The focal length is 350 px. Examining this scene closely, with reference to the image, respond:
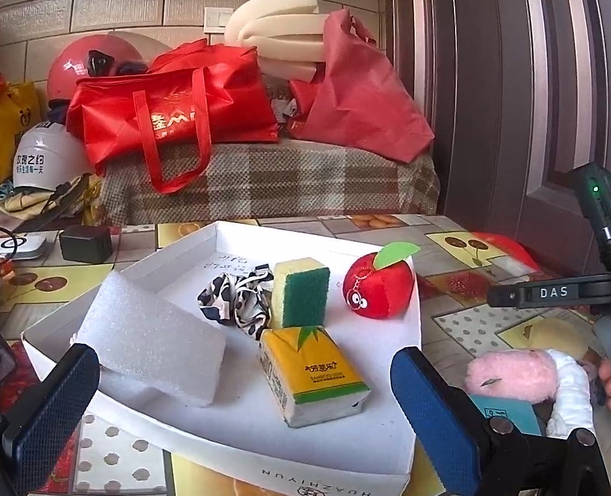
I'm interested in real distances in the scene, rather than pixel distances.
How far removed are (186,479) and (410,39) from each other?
1.032 metres

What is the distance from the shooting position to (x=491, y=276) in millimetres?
457

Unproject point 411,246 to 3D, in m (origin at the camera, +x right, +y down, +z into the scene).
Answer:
(0.098, -0.002, 0.314)

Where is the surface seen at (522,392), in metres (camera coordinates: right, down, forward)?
(0.159, 0.098, 0.200)

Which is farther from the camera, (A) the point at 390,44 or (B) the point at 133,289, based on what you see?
(A) the point at 390,44

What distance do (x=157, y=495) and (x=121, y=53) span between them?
832 mm

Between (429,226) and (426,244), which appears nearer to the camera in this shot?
(426,244)

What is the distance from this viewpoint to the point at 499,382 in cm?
20.7

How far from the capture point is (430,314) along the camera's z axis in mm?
357

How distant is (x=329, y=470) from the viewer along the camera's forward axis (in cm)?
12.9

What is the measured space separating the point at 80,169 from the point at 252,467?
0.755 meters

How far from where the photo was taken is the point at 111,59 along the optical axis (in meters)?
0.602

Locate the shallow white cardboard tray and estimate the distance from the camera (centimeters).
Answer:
[340, 486], 13.4 centimeters

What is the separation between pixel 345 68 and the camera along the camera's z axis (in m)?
0.667

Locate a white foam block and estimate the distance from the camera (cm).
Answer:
(157, 348), 17.6 cm

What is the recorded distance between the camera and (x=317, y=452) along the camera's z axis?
0.182m

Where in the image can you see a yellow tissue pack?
[312,377]

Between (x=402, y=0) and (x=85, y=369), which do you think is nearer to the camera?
(x=85, y=369)

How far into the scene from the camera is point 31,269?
1.146 ft

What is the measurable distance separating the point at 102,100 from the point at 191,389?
1.976ft
